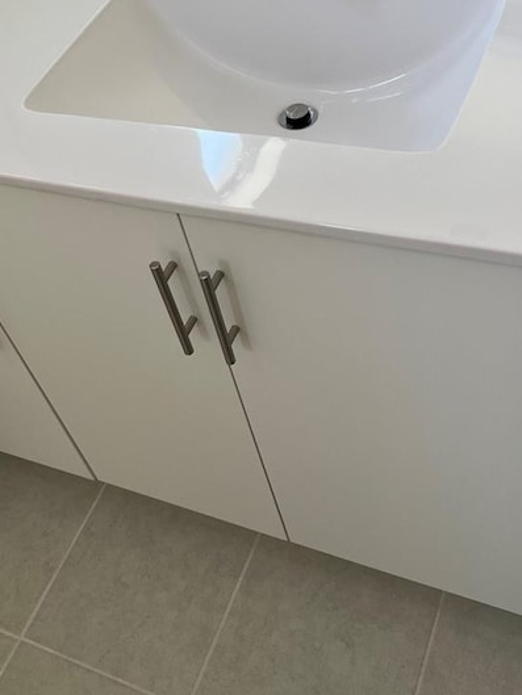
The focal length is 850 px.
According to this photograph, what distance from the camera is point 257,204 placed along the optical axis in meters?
0.78

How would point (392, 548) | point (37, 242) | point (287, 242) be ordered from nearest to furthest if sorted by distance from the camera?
point (287, 242) < point (37, 242) < point (392, 548)

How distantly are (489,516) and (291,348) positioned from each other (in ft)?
1.10

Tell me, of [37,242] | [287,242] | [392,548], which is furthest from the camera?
[392,548]

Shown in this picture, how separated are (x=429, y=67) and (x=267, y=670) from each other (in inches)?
37.6

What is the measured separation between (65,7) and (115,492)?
922 mm

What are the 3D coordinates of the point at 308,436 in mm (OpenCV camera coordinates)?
(60, 112, 1097)

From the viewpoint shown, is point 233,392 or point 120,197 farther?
point 233,392

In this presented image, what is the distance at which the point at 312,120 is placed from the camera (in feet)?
3.49

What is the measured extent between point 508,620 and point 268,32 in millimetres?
969

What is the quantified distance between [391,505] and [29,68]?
723 millimetres

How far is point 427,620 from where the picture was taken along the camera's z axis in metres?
1.41

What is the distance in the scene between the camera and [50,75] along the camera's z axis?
1.00 meters

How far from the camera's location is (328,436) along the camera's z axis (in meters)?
1.08

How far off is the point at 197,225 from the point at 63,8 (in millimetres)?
466

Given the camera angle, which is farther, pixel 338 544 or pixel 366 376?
pixel 338 544

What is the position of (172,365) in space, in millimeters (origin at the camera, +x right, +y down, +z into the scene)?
(-113, 23, 1091)

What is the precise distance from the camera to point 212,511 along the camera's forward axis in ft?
4.57

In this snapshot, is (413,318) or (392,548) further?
(392,548)

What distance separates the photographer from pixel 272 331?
3.11 ft

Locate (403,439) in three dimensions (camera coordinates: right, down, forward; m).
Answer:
(0.16, 0.11, 1.01)

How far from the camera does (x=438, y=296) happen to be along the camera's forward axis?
0.80 m

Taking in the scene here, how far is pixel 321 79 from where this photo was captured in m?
1.10
